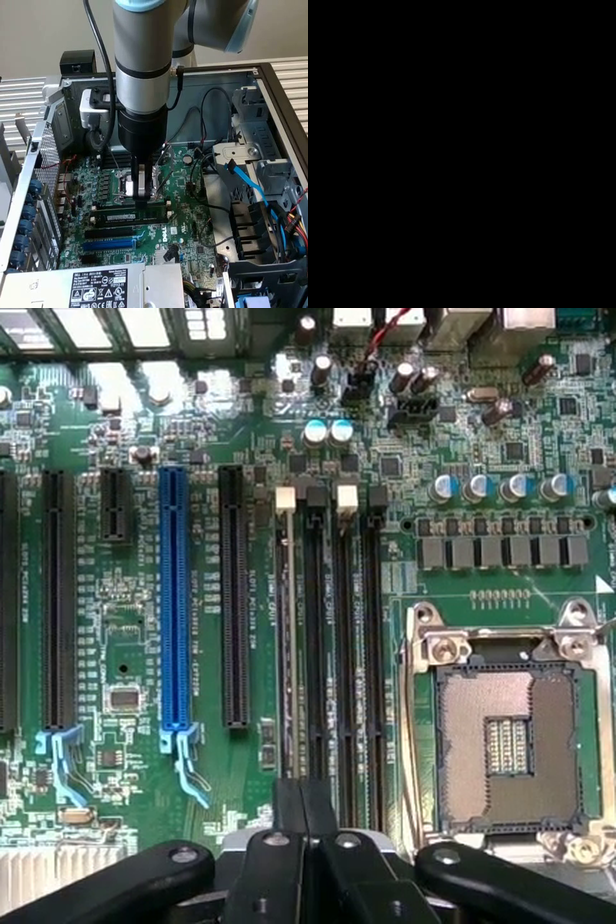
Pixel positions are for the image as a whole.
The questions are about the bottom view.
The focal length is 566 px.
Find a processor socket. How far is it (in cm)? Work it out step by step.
Position in the image: (509, 723)
Endpoints: (398, 732), (615, 732)
Span in pixels = 615 - 398 = 217 px
Real span: about 7.9 cm
Distance = focal length * real span / span in pixels = 566 * 7.9 / 217 = 20.6 cm
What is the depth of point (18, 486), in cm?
20.4
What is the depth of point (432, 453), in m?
0.207
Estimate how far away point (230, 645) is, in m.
0.198
